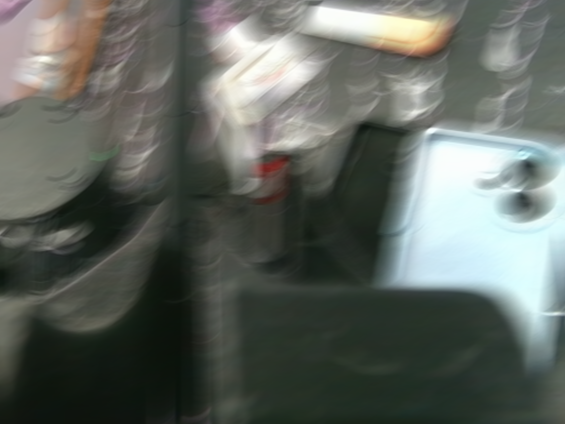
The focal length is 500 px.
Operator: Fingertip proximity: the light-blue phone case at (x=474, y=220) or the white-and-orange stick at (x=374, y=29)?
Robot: The light-blue phone case — that one's closer.
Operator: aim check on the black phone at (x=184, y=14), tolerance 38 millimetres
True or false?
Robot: false
